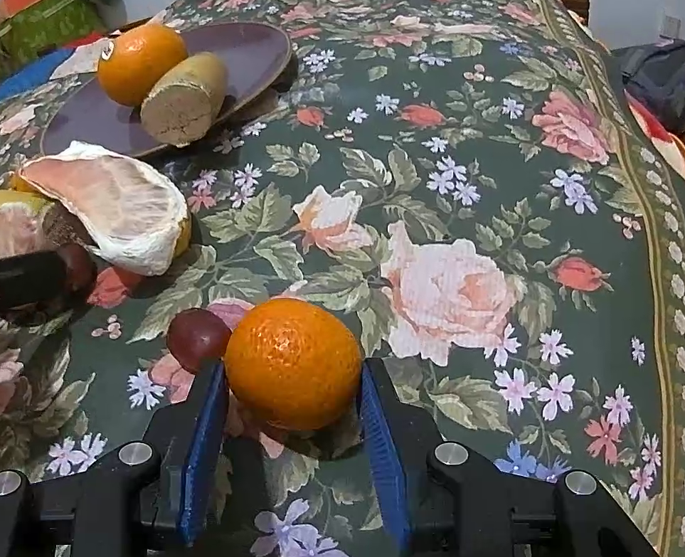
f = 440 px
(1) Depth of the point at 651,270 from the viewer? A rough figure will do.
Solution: The point at 651,270 is at a depth of 16 centimetres.
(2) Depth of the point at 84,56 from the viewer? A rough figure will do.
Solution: The point at 84,56 is at a depth of 87 centimetres.
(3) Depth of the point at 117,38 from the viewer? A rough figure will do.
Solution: The point at 117,38 is at a depth of 24 centimetres.
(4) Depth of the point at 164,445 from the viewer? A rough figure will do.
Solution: The point at 164,445 is at a depth of 8 centimetres.
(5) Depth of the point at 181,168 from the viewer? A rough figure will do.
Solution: The point at 181,168 is at a depth of 21 centimetres.
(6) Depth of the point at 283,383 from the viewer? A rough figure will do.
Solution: The point at 283,383 is at a depth of 10 centimetres.
